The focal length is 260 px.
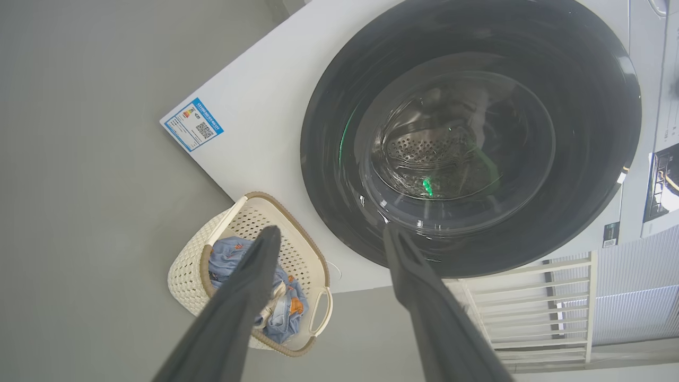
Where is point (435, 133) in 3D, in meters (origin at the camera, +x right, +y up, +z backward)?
(0.165, 0.088, -0.446)

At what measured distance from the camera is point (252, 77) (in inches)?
15.35

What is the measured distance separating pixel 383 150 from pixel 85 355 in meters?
0.516

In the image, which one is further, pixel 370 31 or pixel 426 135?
pixel 426 135

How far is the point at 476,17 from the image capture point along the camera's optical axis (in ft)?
0.926

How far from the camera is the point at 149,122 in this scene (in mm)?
483

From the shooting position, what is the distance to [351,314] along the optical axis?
881mm

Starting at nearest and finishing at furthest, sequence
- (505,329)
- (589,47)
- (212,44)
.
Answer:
(589,47) < (212,44) < (505,329)

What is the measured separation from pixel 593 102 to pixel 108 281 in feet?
2.256

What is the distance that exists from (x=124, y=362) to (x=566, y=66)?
0.686 metres

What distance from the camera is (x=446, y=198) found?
1.671ft

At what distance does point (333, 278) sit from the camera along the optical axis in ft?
2.261

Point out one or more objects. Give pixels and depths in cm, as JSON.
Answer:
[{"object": "white slatted rack", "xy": [589, 308], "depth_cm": 151.6}]

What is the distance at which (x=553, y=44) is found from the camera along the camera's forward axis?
0.287 m

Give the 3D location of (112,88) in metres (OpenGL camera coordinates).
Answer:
(-0.393, 0.168, -0.441)

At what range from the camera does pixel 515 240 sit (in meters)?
0.456

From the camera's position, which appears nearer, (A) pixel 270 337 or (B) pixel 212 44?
(A) pixel 270 337

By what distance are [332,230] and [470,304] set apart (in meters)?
1.805
